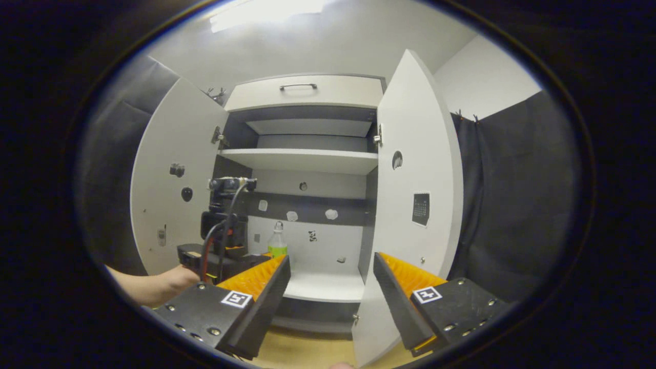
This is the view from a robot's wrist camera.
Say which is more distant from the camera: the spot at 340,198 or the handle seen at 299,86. That would be the spot at 340,198.
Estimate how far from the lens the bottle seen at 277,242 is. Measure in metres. 0.434 metres or so.
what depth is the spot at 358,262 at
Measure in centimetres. It's about 59.0 centimetres away.
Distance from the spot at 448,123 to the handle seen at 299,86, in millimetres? Estimated: 438 millimetres.
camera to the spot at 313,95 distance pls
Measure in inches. Approximately 15.4 inches.
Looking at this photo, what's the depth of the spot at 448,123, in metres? Maybe 0.120 metres.
